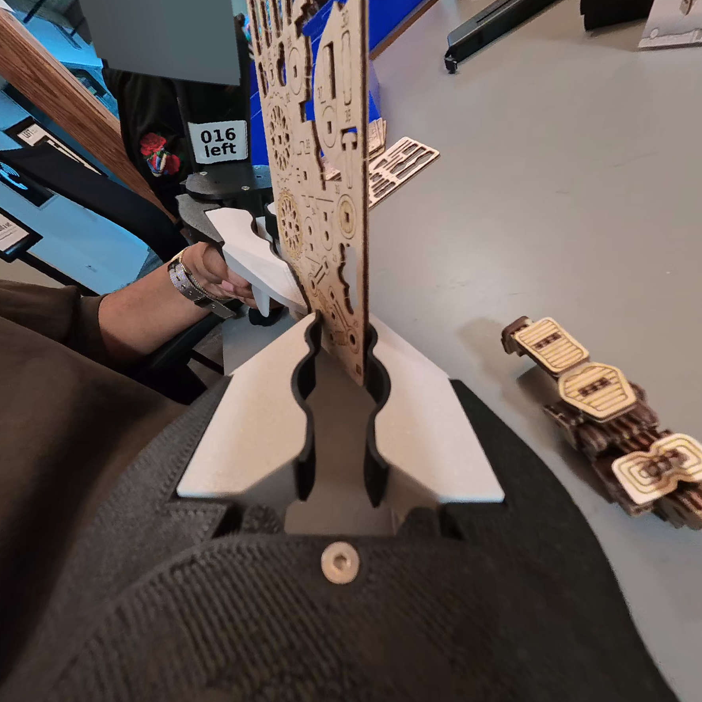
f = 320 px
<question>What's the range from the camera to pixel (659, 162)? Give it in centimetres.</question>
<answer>18.3</answer>
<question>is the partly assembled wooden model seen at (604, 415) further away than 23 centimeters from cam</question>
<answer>No</answer>
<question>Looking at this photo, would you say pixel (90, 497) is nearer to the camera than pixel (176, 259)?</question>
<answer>Yes</answer>
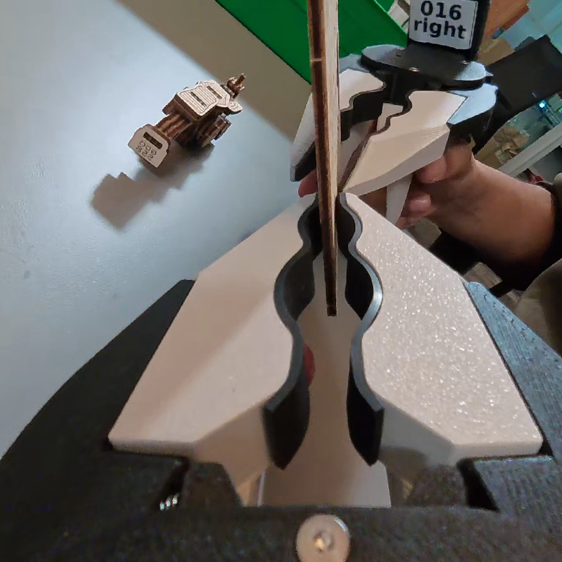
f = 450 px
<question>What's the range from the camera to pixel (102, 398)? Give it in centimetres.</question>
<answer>7.6</answer>
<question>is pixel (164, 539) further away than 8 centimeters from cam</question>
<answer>No</answer>
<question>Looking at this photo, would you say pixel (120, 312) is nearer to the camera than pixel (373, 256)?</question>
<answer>No</answer>
